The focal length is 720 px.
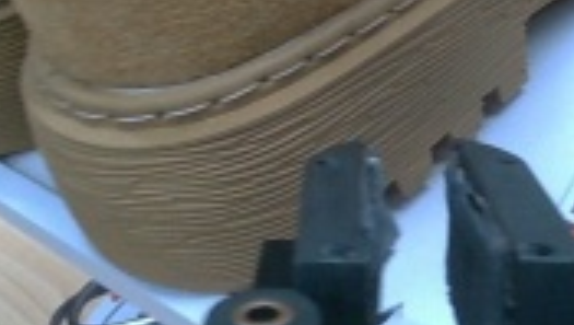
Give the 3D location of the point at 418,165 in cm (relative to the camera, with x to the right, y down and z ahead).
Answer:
(2.8, 0.1, 15.2)

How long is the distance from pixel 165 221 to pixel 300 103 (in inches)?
1.36

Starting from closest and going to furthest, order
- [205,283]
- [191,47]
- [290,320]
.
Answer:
[290,320] → [191,47] → [205,283]

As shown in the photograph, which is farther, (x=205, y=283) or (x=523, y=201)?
(x=205, y=283)

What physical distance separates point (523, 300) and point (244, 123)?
0.227ft

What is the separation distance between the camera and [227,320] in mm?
70

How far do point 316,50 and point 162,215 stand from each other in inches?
1.67

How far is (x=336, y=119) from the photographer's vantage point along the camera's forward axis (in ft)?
0.45

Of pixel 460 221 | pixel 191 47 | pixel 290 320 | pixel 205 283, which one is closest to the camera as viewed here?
pixel 290 320

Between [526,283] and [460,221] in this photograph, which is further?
[460,221]

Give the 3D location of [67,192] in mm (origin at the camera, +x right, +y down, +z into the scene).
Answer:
(-44, 6, 150)

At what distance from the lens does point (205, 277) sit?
147 mm

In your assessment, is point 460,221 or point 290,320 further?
point 460,221

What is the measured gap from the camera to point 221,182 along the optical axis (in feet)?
0.44

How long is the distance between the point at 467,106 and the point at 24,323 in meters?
0.31

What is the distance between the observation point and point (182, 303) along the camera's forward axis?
0.500 feet

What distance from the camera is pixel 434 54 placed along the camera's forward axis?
14.4cm

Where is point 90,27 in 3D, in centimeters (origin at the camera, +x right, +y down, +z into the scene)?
(-3.4, -2.3, 12.6)

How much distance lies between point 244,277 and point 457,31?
6.7 centimetres

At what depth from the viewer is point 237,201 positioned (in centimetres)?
13.6

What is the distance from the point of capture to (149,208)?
13.7cm

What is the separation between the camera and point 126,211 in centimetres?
14.0

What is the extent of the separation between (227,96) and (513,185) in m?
0.06
